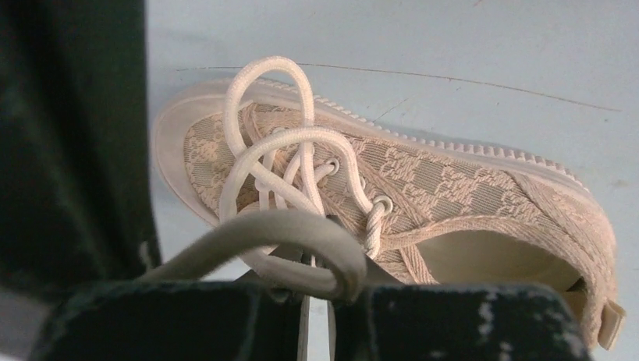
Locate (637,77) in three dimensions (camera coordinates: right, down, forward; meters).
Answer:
(0.156, -0.051, 0.161)

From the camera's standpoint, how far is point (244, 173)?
156 mm

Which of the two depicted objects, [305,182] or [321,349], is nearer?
[305,182]

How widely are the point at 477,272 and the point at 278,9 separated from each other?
182mm

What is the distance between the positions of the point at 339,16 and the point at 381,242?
0.131 meters

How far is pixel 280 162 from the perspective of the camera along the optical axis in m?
0.167

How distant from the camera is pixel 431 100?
0.622ft

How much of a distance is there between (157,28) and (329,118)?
0.146 m

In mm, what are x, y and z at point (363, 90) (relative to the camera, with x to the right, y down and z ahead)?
(26, -53, 199)

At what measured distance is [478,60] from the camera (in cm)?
17.8

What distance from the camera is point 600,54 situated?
0.533 feet

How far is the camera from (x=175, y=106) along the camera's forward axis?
18.1 cm

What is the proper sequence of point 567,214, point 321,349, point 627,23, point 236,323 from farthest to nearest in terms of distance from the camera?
point 321,349 > point 627,23 > point 567,214 > point 236,323

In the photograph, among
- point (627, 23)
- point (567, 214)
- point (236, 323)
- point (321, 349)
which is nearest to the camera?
point (236, 323)

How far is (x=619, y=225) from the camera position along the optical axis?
179mm

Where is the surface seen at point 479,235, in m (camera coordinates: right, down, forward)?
(0.074, 0.025, 0.152)

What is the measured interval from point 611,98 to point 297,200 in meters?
0.166

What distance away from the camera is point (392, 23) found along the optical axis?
0.185 m

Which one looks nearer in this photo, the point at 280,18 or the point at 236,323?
the point at 236,323

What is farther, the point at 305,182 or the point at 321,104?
the point at 321,104

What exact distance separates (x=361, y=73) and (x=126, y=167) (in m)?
0.168

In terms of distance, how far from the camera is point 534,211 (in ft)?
0.427

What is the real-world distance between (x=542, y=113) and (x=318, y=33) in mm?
132
